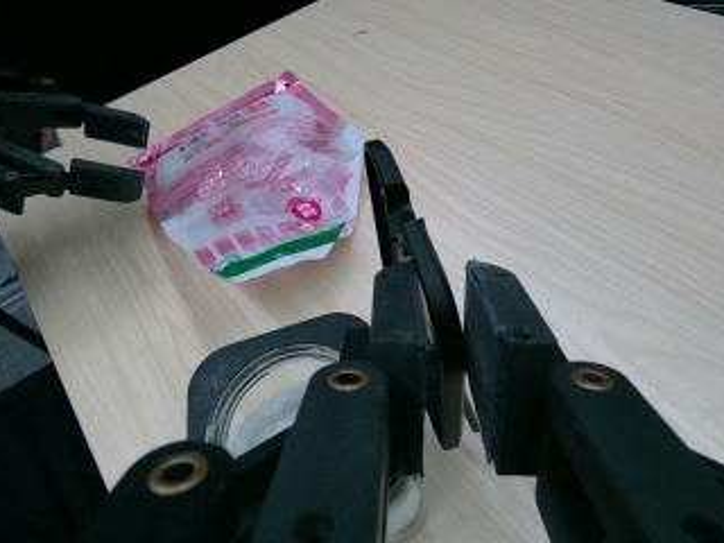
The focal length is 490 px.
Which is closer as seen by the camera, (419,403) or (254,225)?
(419,403)

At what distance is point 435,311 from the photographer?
0.102 metres

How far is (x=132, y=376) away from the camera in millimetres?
298

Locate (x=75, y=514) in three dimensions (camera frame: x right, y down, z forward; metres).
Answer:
(-0.198, 0.169, 0.353)

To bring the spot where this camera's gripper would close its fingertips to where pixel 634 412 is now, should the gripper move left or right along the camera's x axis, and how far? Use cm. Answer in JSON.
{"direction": "right", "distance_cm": 1.9}

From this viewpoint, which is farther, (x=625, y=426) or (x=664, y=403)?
(x=664, y=403)

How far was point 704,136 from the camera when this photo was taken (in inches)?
13.10

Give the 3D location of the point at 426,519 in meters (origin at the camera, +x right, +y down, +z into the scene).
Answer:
(0.029, 0.111, 0.218)

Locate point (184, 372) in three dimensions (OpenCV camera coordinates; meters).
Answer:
(-0.103, 0.059, 0.293)

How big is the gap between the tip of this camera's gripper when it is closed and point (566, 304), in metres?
0.188

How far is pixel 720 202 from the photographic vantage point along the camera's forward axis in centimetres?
29.5

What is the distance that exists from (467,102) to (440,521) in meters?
0.319

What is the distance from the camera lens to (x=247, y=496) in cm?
6.6

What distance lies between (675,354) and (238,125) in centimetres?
33.2

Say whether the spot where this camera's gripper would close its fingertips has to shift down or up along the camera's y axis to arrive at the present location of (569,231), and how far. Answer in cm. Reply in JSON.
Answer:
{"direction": "up", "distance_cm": 3.4}

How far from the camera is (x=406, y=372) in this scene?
7.8 centimetres

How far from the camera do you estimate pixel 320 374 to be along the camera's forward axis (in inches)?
2.94

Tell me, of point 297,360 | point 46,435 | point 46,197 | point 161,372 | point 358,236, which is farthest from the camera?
point 46,197

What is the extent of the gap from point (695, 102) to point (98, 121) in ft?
1.444

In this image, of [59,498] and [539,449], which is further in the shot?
[59,498]

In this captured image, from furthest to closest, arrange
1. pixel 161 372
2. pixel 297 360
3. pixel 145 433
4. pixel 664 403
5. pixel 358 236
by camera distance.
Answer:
pixel 358 236 > pixel 161 372 > pixel 145 433 > pixel 664 403 > pixel 297 360

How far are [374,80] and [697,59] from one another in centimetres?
27.5

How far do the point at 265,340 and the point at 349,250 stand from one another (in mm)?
143

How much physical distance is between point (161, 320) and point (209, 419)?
162 mm

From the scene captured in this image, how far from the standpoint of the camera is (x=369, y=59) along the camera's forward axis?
1.554 feet

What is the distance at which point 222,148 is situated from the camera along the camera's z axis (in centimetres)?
37.9

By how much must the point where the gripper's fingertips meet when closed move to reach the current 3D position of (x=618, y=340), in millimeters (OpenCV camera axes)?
(120, 28, 140)
